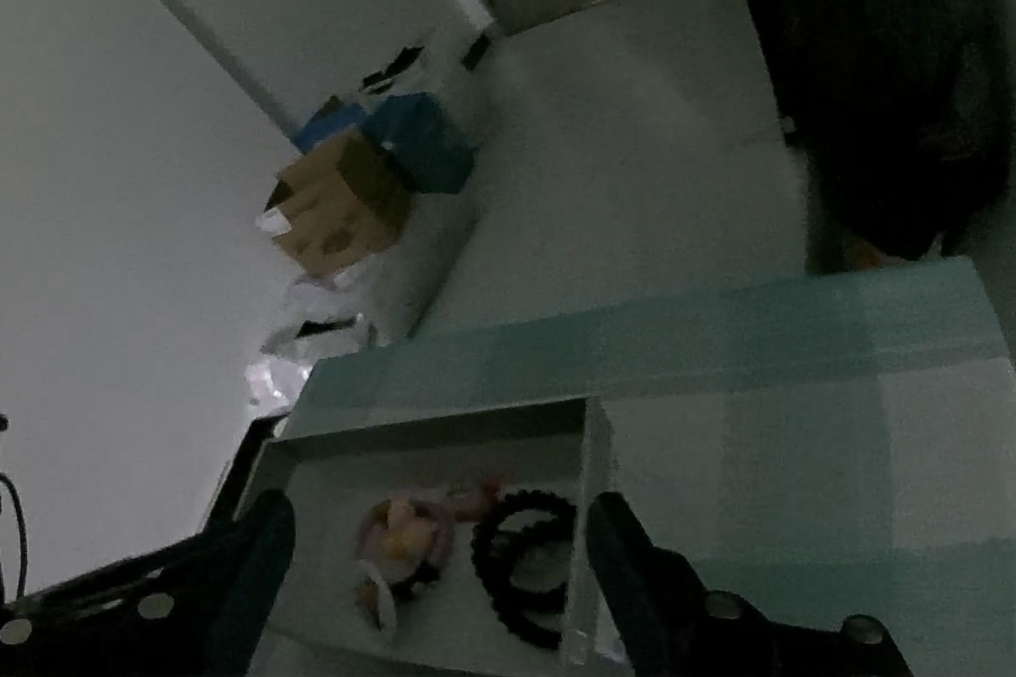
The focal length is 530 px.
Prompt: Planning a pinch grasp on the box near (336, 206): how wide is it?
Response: 29.3 centimetres

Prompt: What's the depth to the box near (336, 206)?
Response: 101.6 centimetres

